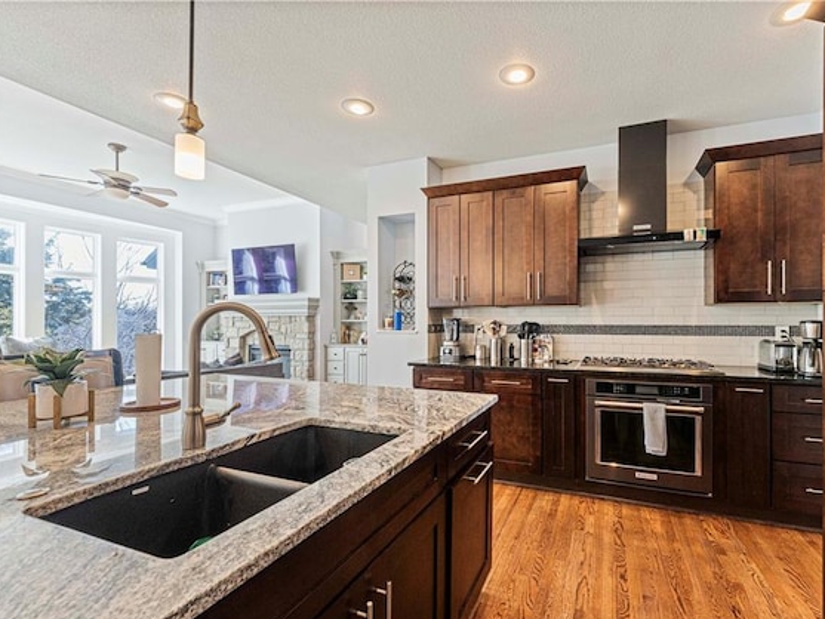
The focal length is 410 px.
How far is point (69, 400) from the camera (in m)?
1.405
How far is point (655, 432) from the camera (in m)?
2.766
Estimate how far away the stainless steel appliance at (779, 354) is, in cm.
282.2
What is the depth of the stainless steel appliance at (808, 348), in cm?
265.7
